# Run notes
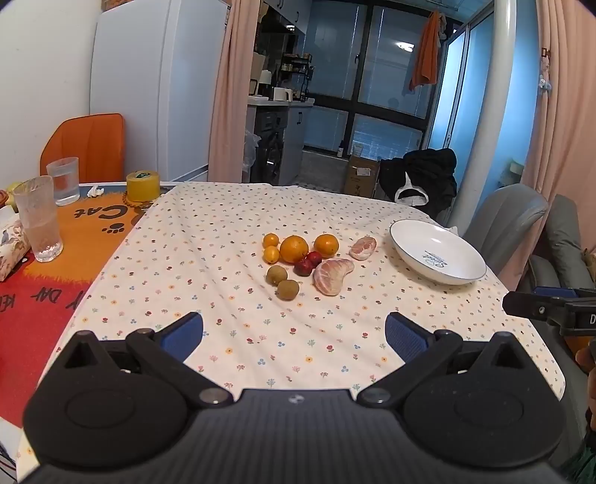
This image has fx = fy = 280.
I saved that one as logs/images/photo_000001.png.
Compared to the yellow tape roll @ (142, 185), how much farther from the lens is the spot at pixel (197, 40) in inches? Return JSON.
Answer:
{"estimate_in": 12.8}
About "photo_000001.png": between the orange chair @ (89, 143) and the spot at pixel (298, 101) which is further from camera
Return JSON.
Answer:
{"estimate": "spot at pixel (298, 101)"}
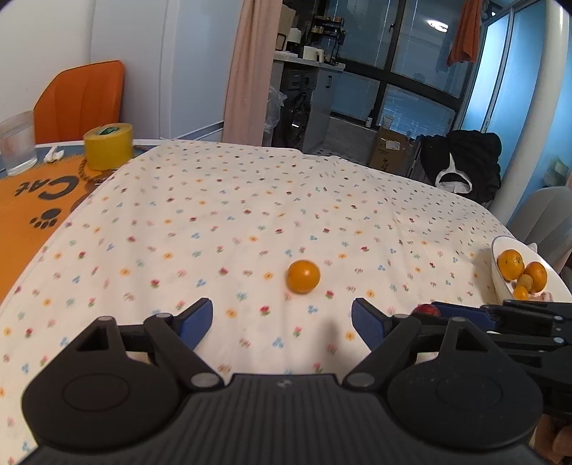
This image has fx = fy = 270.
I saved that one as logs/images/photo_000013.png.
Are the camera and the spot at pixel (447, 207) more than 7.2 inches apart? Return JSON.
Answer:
{"estimate": true}
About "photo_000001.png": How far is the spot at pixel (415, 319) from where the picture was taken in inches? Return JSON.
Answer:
{"estimate_in": 13.9}
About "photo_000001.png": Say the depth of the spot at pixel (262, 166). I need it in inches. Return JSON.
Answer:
{"estimate_in": 75.9}
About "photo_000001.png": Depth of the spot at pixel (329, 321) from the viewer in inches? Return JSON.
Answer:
{"estimate_in": 13.1}
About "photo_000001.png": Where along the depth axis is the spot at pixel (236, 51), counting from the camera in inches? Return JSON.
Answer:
{"estimate_in": 42.6}
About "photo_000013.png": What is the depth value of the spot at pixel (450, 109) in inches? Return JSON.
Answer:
{"estimate_in": 80.1}
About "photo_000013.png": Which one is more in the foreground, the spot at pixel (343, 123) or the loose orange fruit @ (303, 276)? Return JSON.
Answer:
{"estimate": "loose orange fruit @ (303, 276)"}
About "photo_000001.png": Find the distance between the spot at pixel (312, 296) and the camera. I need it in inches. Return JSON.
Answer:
{"estimate_in": 14.4}
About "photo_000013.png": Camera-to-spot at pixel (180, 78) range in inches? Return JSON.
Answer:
{"estimate_in": 27.8}
